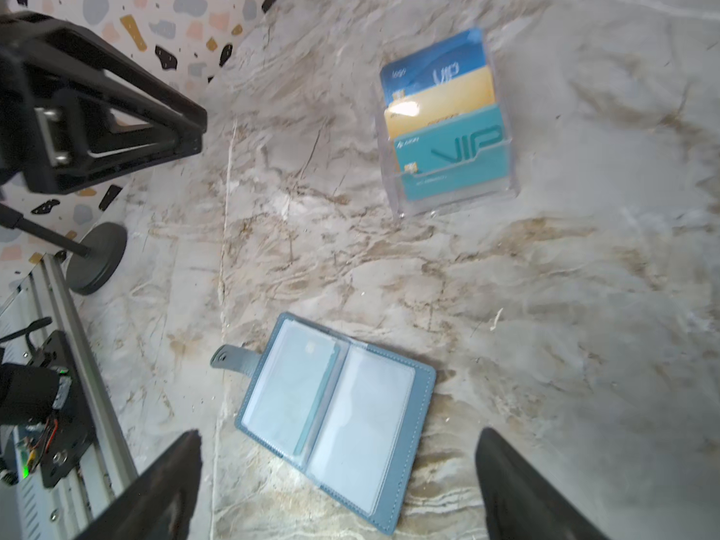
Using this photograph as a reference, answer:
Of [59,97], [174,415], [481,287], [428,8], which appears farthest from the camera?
[428,8]

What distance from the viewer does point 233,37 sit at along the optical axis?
0.635 metres

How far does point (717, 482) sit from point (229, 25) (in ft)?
2.744

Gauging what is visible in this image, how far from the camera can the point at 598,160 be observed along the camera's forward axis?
0.878 ft

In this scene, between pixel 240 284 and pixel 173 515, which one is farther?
pixel 240 284

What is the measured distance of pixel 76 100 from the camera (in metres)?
0.149

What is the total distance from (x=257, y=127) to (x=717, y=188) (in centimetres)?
47.2

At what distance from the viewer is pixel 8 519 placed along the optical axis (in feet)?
1.137

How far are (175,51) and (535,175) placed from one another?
650mm

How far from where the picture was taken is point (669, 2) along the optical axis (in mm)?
298

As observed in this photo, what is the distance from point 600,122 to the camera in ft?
0.915

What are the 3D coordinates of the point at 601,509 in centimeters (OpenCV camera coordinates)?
(13.2, 12.4, 19.3)

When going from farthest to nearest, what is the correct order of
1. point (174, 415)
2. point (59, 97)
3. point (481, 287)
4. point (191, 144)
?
point (174, 415)
point (481, 287)
point (191, 144)
point (59, 97)

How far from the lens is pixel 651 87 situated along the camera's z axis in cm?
27.5

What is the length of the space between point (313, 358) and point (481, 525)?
0.153 metres

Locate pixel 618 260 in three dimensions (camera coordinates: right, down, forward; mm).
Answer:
(176, -7, 236)

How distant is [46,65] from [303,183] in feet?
0.850

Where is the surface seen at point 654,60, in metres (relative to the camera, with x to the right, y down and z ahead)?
(0.242, -0.163, 0.283)

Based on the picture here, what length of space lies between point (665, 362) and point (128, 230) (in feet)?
2.048

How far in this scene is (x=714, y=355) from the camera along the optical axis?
0.202 m

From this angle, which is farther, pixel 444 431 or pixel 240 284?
pixel 240 284

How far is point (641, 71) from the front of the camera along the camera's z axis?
28.3cm

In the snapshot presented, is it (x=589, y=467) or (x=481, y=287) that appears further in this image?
(x=481, y=287)
